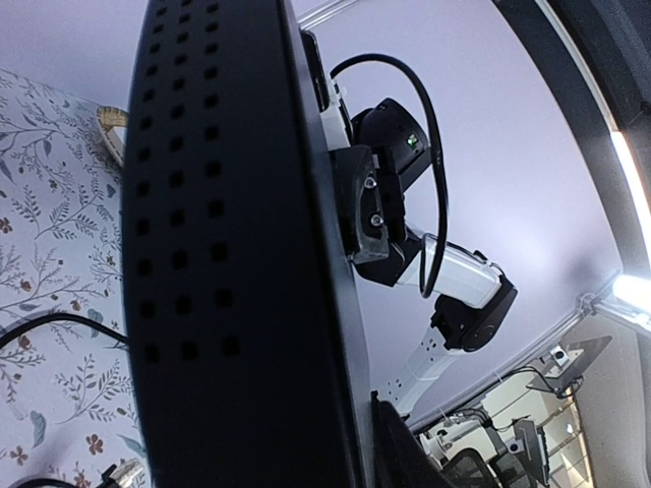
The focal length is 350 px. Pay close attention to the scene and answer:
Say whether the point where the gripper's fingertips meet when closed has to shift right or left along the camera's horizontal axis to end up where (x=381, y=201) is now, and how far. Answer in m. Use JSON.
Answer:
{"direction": "right", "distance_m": 0.036}

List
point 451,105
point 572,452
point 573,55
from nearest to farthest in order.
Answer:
point 451,105 → point 573,55 → point 572,452

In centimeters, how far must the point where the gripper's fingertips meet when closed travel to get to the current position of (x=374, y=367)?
79.0

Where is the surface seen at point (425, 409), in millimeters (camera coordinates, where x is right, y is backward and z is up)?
(282, -842, -464)

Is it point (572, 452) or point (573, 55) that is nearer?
point (573, 55)

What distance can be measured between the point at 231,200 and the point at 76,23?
1.656ft

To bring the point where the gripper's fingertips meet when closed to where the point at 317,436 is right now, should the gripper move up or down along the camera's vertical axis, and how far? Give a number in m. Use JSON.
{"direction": "up", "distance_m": 0.033}

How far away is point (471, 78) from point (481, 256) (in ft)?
1.69

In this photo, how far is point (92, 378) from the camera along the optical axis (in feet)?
0.76

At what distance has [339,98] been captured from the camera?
0.21 m

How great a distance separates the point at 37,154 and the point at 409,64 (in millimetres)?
763

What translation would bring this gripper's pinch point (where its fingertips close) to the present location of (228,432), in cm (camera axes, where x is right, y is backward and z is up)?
(-1.0, 6.3, 3.2)

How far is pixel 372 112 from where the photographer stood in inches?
10.77

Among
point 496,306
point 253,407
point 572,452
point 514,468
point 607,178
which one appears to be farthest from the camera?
point 572,452

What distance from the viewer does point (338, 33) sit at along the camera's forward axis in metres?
0.73

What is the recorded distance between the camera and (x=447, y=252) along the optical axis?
1.224 feet

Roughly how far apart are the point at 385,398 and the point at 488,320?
249mm

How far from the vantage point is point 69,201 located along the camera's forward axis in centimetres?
32.7

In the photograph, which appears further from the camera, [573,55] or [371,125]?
[573,55]

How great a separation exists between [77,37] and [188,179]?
516 millimetres

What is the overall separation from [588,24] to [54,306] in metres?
2.75

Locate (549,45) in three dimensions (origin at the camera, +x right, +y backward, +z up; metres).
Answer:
(1.527, -1.730, 1.304)

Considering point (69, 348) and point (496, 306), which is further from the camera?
point (496, 306)

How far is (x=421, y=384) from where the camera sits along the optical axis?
1.728 feet

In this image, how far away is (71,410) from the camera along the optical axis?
193mm

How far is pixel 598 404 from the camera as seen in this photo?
9.386ft

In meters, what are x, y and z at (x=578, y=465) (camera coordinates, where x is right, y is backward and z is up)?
(3.437, -3.078, -3.033)
